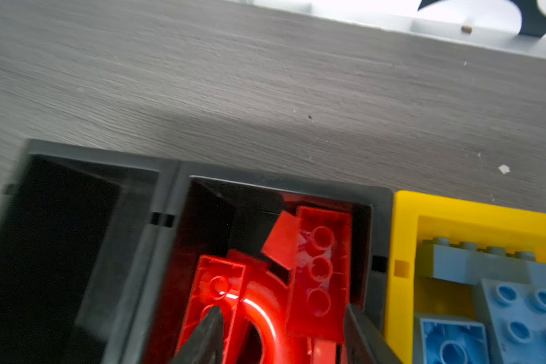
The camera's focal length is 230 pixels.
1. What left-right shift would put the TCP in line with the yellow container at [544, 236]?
With respect to the gripper tips, the lateral displacement of the yellow container at [544, 236] is 11.7 centimeters right.
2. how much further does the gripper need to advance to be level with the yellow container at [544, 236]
The remaining forward travel before the fingers are even with the yellow container at [544, 236] is 2.0 centimeters.
